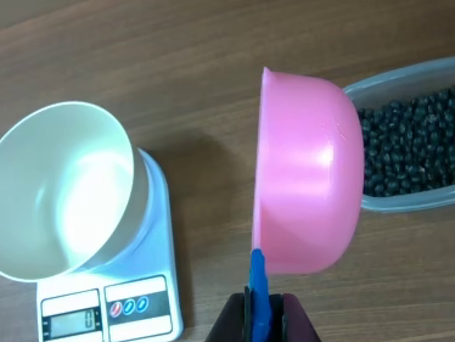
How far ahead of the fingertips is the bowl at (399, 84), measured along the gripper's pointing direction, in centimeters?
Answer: Something like 27.9 cm.
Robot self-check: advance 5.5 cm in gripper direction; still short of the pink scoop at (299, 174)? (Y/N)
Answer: N
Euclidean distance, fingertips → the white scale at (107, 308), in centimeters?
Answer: approx 34.8 cm
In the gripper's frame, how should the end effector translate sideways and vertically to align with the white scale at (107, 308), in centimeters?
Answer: Go 15.7 cm left and 21.7 cm down.
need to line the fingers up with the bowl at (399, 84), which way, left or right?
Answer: Right!
